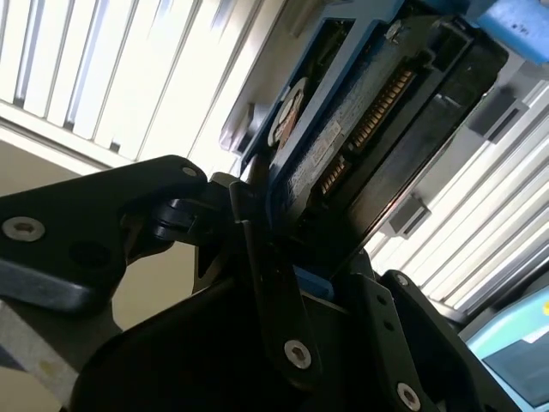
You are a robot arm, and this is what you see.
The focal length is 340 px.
what is distance of the spot at pixel <139, 154> to the camera
Use millimeters. A rough figure will do. Write numbers in words. Three hundred six millimetres.
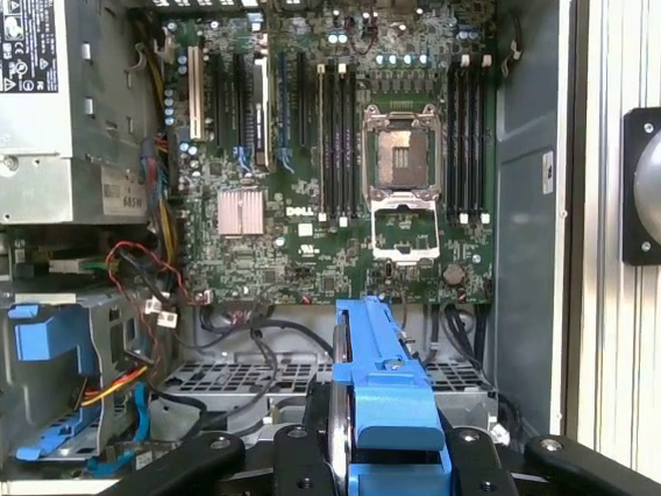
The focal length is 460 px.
what is distance of the spot at pixel <525, 163> to the camera
Use millimeters. A rough figure will do. Write numbers in words. Three hundred eighty-nine millimetres.
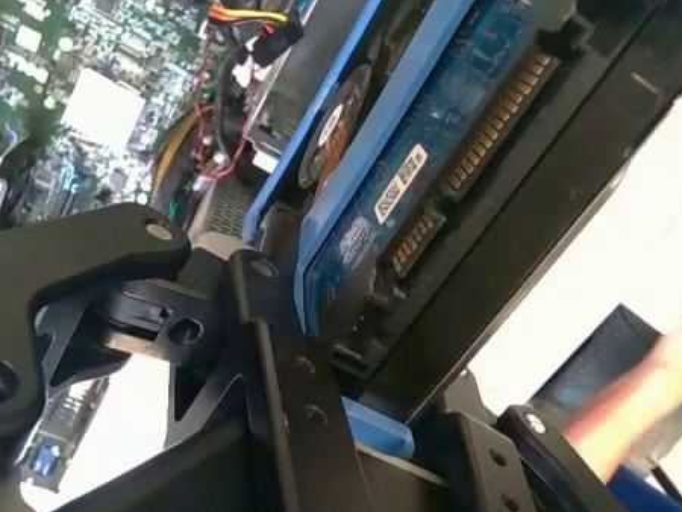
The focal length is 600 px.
what is distance of the spot at pixel <61, 430> to the camera
Use millimeters. A rough figure will do. Write numbers in words. Four hundred twelve millimetres.
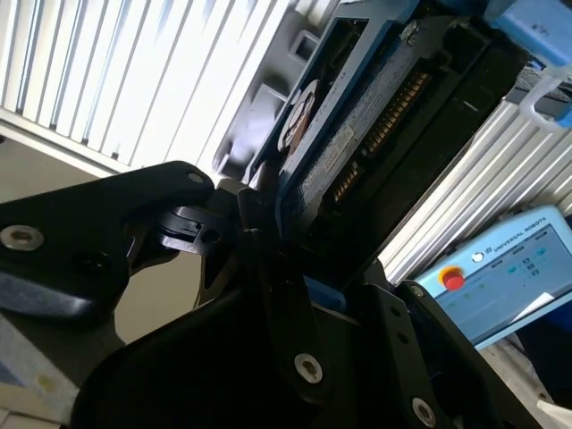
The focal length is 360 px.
what is distance of the spot at pixel <539, 19> to the camera
Use millimeters. A rough figure will do. Write numbers in words. Seventy-five millimetres.
